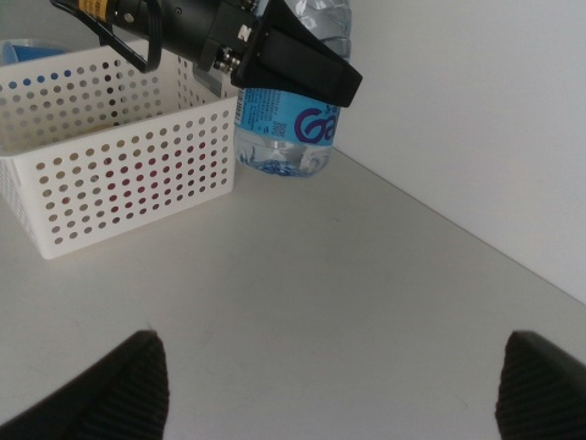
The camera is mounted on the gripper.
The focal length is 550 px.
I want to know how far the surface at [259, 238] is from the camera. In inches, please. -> 26.0 inches
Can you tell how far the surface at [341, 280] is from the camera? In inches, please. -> 24.2 inches
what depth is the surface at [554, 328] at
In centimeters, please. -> 58.0 centimeters
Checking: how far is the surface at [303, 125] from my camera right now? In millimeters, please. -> 333 millimeters
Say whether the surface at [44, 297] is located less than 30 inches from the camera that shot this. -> yes
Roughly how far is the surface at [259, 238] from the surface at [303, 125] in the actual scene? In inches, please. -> 13.4 inches
